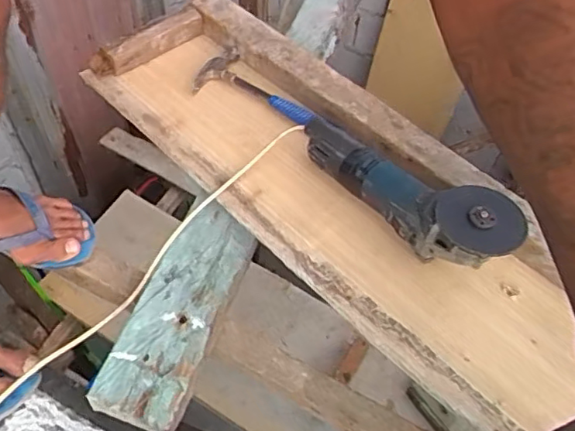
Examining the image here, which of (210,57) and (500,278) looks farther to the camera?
(210,57)

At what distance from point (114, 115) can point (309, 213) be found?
5.033 feet

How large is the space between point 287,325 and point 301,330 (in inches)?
1.64

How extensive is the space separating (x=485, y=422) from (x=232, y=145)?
0.469 m

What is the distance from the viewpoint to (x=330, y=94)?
0.812 metres

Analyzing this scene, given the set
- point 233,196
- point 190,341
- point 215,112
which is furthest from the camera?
point 215,112

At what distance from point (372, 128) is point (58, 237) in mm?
444

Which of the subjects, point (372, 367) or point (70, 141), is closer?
point (372, 367)

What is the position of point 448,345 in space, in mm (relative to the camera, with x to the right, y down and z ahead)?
(178, 144, 642)

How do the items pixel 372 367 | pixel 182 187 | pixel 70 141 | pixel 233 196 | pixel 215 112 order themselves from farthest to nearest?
1. pixel 70 141
2. pixel 182 187
3. pixel 372 367
4. pixel 215 112
5. pixel 233 196

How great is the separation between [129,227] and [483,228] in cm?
135.1

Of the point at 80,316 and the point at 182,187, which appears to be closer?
the point at 80,316

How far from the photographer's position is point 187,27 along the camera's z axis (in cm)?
90.1

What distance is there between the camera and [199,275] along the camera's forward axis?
27.28 inches

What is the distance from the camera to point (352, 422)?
655mm

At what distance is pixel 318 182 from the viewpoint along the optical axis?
0.783m

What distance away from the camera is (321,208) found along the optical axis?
29.20 inches

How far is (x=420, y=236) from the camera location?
0.661 metres

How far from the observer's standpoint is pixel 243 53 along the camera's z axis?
89.3 centimetres

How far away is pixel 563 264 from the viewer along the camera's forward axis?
249mm

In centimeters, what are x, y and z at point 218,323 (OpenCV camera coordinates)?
(-8.6, 13.3, 70.4)

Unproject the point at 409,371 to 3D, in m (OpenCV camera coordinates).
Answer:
(0.132, 0.169, 0.628)

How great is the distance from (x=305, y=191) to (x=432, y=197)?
177 millimetres
